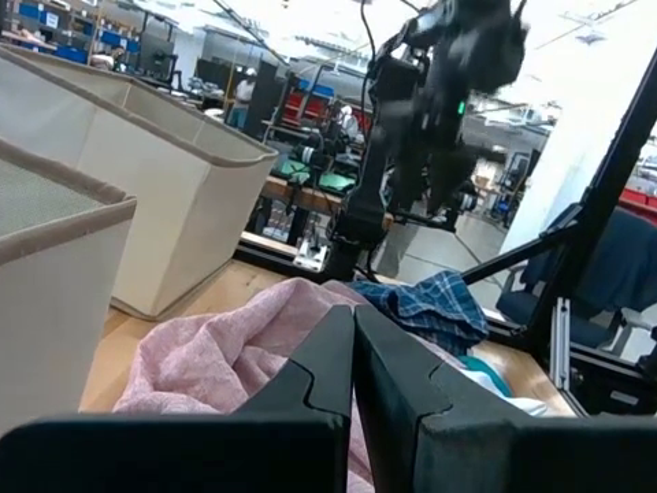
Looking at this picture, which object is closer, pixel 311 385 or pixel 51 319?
pixel 311 385

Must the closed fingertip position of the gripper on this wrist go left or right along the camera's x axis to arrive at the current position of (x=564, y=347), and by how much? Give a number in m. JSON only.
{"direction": "right", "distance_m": 0.377}

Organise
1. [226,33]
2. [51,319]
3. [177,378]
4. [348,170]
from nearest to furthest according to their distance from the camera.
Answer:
[51,319], [177,378], [348,170], [226,33]

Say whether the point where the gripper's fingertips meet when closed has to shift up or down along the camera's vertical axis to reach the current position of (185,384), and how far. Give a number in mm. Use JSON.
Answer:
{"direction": "down", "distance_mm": 79}

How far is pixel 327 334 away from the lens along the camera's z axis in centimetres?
8.6

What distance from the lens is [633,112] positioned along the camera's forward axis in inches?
26.75

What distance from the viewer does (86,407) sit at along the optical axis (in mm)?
350

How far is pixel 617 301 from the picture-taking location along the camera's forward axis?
88.61 inches

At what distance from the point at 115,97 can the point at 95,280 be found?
0.591 meters

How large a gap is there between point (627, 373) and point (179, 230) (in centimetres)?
78.5

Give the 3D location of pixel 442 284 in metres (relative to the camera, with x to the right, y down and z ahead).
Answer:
(0.176, 0.059, 0.692)

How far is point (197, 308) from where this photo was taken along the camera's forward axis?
570 millimetres

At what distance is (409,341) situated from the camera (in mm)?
83

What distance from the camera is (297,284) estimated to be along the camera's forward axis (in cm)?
42.6

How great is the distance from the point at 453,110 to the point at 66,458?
0.530m

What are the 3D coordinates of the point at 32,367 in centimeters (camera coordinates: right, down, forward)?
(-12.8, 5.2, 18.5)

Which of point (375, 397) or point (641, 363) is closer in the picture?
point (375, 397)

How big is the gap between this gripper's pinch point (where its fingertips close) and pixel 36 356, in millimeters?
155

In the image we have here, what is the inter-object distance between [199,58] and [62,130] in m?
4.435

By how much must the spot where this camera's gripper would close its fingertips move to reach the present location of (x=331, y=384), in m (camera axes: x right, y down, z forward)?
(-0.006, 0.000, -0.043)

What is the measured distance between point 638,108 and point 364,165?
0.417 metres

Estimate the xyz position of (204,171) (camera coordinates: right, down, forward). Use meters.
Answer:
(-0.129, -0.077, 0.457)

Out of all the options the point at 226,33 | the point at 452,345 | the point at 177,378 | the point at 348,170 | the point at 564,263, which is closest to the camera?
the point at 177,378

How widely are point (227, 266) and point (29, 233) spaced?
60.4 centimetres

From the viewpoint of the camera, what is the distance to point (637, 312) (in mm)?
2340

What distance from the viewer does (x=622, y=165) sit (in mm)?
697
